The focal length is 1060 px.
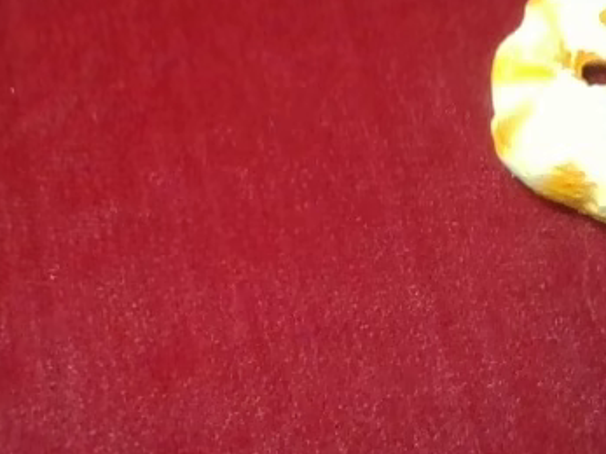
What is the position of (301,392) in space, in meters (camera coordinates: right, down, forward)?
(-0.001, 0.058, 0.376)

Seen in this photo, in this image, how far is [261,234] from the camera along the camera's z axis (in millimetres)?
396

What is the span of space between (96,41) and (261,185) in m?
0.095

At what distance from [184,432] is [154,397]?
16mm

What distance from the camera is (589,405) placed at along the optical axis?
37.0 centimetres

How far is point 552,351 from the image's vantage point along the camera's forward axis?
0.376m

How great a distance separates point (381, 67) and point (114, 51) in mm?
108

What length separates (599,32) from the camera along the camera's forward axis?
39.8cm

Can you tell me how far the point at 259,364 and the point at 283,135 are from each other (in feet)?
0.293

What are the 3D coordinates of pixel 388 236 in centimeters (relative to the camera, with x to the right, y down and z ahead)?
(3.2, 0.3, 39.3)

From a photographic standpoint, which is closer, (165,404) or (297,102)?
(165,404)

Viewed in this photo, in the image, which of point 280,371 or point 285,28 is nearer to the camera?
point 280,371

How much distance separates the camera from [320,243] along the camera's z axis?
394 millimetres

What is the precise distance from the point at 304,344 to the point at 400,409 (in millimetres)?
40

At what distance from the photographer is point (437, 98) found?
1.347 ft

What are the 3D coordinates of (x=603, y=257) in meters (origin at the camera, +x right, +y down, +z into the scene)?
(0.107, 0.011, 0.386)

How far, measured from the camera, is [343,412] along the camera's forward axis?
37.3cm

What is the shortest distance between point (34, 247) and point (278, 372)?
4.12 inches

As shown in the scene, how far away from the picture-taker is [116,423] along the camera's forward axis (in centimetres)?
37.6

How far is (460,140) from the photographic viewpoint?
40.4cm
